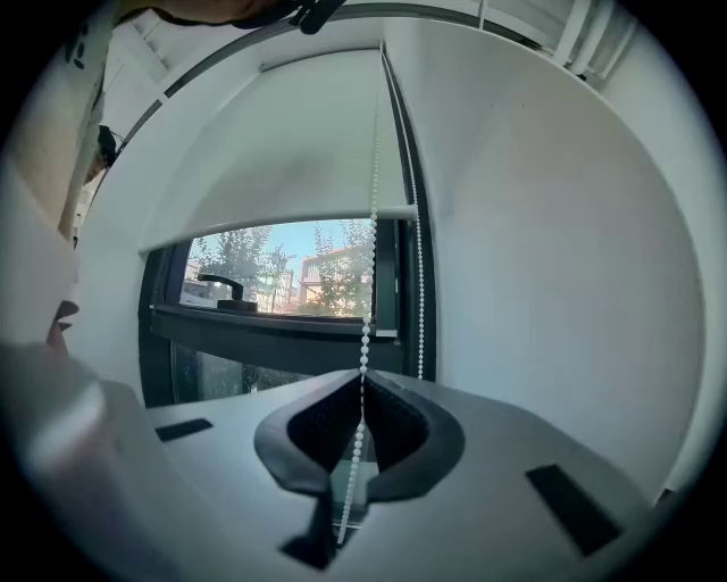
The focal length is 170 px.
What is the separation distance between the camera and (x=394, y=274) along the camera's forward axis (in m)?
0.268

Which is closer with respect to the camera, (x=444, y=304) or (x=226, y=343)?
(x=444, y=304)

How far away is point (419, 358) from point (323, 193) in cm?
26.7

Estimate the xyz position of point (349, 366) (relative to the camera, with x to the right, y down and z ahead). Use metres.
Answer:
(-0.024, 0.124, 0.258)

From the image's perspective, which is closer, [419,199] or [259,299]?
[419,199]

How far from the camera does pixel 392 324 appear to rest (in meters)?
0.250

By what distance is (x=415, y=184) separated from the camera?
245mm

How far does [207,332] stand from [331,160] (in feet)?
1.401

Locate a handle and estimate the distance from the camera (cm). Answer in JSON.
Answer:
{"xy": [237, 291], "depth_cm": 34.2}

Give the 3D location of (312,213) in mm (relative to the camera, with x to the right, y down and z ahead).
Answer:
(-73, -108, 227)

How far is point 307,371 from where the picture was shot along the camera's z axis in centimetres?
26.3

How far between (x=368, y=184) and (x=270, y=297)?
0.290 metres

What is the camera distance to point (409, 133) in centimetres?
26.0

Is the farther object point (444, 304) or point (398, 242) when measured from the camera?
point (398, 242)

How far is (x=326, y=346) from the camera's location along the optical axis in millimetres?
267

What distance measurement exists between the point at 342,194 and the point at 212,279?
0.296m

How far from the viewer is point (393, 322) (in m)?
0.251

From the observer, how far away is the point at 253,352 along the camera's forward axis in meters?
0.276

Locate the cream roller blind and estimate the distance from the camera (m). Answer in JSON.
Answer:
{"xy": [284, 149], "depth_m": 0.264}
